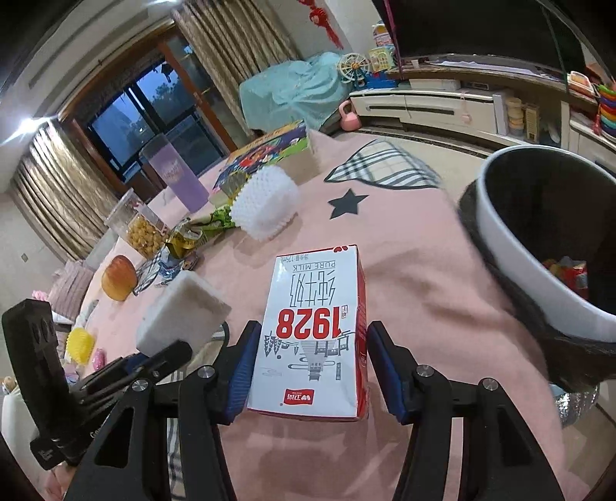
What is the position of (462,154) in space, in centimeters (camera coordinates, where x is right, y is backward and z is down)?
(77.8, -95.4, -57.3)

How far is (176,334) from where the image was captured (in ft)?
0.490

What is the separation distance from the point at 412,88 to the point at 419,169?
1.314 metres

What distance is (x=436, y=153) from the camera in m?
1.055

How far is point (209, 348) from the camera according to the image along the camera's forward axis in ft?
0.642

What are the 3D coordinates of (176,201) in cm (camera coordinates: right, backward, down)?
(-43.1, -64.0, -20.0)

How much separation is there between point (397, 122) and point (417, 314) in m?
1.650

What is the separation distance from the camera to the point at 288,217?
0.258 metres

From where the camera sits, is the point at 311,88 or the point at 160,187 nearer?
the point at 311,88

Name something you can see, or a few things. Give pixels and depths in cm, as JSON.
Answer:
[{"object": "milk carton", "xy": [315, 335], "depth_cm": 9.8}]

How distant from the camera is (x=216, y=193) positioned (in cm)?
33.4

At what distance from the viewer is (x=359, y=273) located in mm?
114

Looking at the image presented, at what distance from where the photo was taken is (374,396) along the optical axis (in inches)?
4.59

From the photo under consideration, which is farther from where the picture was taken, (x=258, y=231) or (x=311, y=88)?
(x=311, y=88)

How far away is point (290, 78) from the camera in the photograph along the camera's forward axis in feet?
5.096

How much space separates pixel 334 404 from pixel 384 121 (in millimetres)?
1814

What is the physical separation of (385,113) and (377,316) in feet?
5.445

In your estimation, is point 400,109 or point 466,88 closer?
point 466,88
